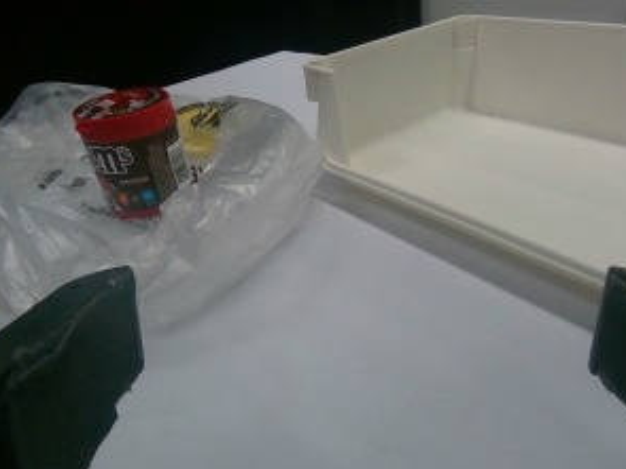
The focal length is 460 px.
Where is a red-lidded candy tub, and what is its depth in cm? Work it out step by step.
Position in the image: (130, 149)
Edges: (94, 168), (178, 137)
Size in the image = sqrt((178 - 94)^2 + (168 - 137)^2) = 90 px
Actual size ≈ 5.9 cm
Depth = focal length * actual size / size in the image = 460 * 5.9 / 90 = 30.2 cm
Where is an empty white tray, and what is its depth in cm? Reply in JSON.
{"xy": [470, 228], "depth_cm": 24.0}
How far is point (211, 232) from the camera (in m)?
0.201
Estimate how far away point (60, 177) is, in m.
0.382
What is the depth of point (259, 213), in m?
0.232
